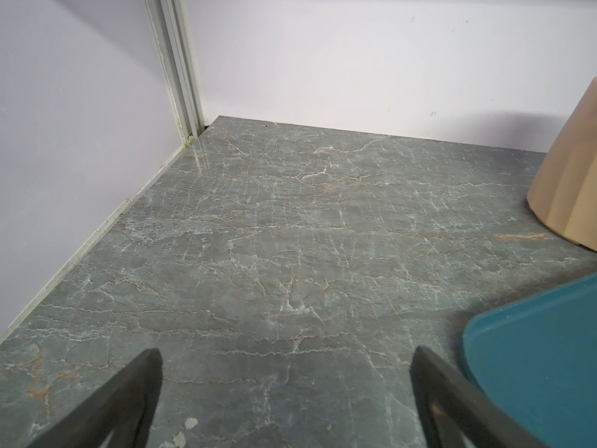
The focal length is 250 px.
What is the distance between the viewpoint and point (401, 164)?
35.2cm

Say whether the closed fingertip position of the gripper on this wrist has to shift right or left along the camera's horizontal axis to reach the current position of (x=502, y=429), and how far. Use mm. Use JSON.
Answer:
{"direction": "right", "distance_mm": 56}

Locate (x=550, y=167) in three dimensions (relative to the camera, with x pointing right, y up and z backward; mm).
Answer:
(247, 52, -266)

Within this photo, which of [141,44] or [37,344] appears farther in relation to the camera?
[141,44]

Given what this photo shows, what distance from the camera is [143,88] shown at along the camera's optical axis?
1.097ft

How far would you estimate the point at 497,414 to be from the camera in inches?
2.69

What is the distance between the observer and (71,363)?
6.61 inches

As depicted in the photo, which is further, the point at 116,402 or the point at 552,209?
the point at 552,209

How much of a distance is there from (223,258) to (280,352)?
0.097 meters

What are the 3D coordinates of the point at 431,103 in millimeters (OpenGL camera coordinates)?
(199, 170, -394)

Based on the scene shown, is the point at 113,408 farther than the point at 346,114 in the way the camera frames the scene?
No

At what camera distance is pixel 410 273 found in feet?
0.768

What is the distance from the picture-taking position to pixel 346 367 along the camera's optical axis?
0.587 feet

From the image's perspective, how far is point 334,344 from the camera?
0.189 metres

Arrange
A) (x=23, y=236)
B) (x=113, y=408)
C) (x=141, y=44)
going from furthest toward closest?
(x=141, y=44), (x=23, y=236), (x=113, y=408)

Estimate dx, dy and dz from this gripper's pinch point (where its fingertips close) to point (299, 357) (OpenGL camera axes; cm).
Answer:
(0.7, -4.0, -8.6)

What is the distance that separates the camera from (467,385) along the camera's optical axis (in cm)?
7.8

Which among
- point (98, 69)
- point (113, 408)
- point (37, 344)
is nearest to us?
point (113, 408)

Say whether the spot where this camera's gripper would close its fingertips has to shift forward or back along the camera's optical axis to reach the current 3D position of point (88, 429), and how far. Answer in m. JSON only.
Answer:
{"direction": "back", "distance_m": 0.037}

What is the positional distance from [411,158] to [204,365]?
343 millimetres

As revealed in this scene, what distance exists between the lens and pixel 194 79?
0.429 m

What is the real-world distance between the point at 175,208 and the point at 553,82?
51.0 cm

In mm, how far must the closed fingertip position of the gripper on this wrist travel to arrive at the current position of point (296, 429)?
90

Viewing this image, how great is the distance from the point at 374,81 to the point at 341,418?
0.400 m

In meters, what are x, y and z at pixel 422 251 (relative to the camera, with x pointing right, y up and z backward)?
(0.118, -0.024, -0.251)

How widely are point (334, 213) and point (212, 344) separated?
0.172 meters

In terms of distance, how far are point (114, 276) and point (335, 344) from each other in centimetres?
19.9
